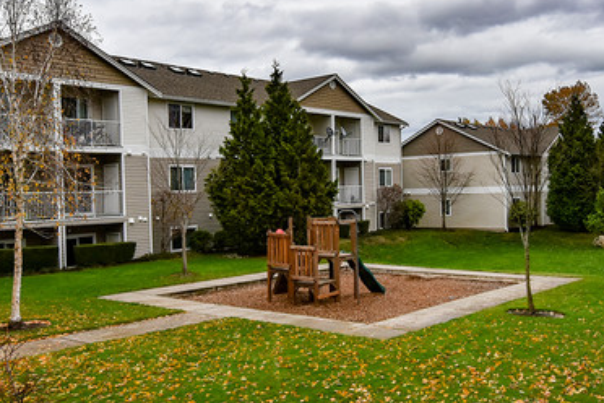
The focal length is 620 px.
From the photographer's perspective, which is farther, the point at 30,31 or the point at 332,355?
the point at 30,31

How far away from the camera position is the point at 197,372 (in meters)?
9.38

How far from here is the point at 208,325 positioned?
13075 millimetres

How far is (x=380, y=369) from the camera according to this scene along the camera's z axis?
929cm

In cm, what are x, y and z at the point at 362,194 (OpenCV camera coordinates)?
(371, -45, 3746)

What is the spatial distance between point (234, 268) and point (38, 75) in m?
11.1

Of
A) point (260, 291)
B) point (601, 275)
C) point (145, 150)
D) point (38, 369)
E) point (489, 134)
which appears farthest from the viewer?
point (489, 134)

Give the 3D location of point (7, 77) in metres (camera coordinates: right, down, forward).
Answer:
(-6.75, -2.85, 14.44)

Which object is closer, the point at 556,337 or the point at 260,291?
the point at 556,337

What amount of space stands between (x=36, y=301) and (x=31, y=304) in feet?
1.76

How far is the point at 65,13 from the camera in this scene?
14.2 meters

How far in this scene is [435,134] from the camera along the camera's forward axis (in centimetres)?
4316

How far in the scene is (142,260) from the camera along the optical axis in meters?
26.5

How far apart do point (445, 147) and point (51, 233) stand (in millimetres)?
26774

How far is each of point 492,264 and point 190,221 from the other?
45.5ft

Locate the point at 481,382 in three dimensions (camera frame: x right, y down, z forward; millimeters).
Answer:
(2452, 2469, 8400)

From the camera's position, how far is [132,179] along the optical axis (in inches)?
1070

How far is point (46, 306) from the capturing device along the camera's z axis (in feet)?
52.0

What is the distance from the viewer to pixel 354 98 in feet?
122

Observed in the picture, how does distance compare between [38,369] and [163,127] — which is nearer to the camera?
[38,369]

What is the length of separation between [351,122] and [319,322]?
86.1ft

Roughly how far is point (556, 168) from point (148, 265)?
2751 cm

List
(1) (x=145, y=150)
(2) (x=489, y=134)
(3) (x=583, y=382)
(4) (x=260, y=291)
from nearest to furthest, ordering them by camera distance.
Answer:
(3) (x=583, y=382)
(4) (x=260, y=291)
(1) (x=145, y=150)
(2) (x=489, y=134)
